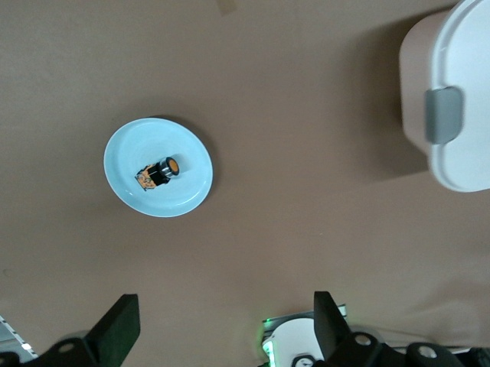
fingers to the blue plate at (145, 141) how far
[a] 400 millimetres
[b] 580 millimetres
[c] 275 millimetres
=> [a]
